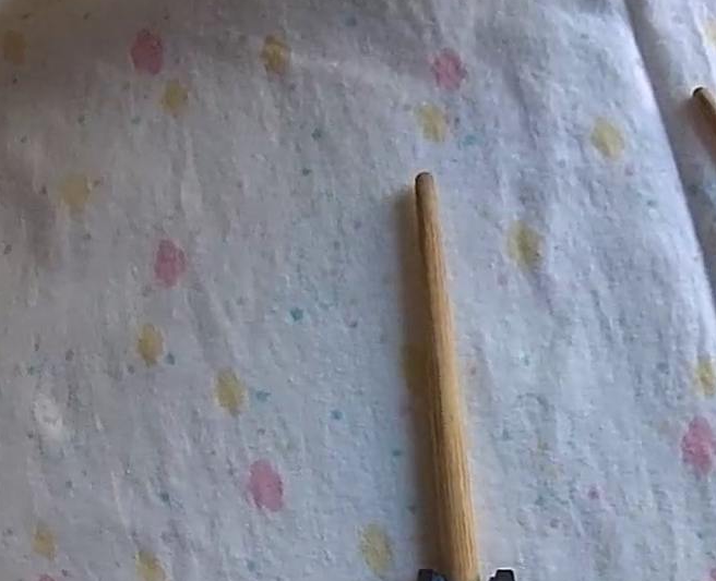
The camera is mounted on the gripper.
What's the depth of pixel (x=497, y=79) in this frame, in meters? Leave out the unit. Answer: 0.130
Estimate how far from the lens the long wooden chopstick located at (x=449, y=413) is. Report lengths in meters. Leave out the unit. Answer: 0.122
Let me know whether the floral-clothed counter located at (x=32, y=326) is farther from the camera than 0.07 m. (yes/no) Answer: Yes
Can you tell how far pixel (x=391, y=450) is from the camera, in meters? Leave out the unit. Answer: 0.123
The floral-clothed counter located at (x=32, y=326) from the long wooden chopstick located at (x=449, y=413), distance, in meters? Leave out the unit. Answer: 0.093
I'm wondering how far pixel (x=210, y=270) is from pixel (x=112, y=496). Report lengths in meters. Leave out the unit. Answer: 0.051
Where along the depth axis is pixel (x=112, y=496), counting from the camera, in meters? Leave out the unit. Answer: 0.130
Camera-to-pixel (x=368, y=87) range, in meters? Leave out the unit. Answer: 0.133
